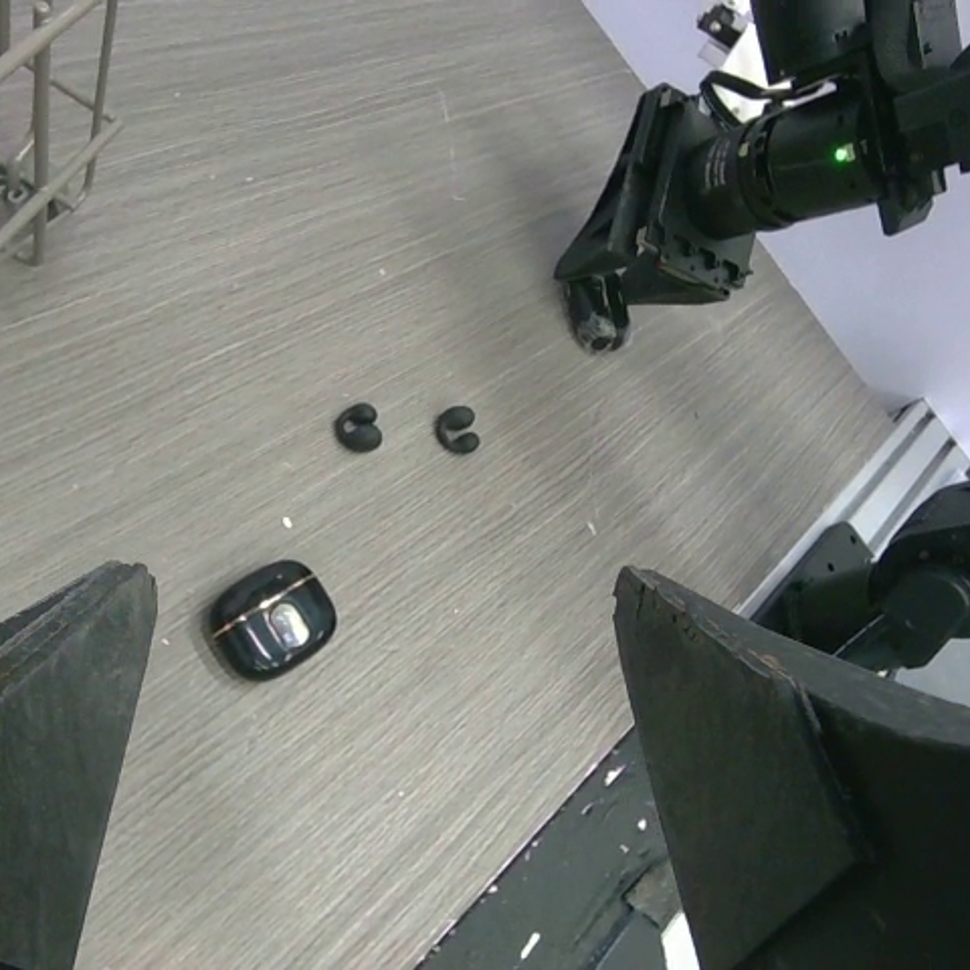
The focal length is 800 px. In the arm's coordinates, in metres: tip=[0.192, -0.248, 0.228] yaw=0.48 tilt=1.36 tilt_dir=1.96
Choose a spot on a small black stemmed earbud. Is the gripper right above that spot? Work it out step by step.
Small black stemmed earbud: at (455, 419)
Spot straight below the gripper: (166, 746)
Gap right in the image ≈ 0.129 m
Gap up in the image ≈ 0.179 m
Image right, in the arm's axes = (cos(yaw), sin(yaw)) = (cos(0.48), sin(0.48)) = (0.887, 0.462)
Image up, in the arm's axes = (-sin(yaw), cos(yaw)) = (-0.462, 0.887)
Move = gap right * image right + gap up * image up = 0.129 * (0.887, 0.462) + 0.179 * (-0.462, 0.887) = (0.032, 0.218) m
Target = tip + move = (0.192, -0.248) + (0.032, 0.218) = (0.224, -0.030) m
Length of the move = sqrt(0.032^2 + 0.218^2) = 0.220 m
Lined up (within 0.02 m)? 0.220 >= 0.02, so no
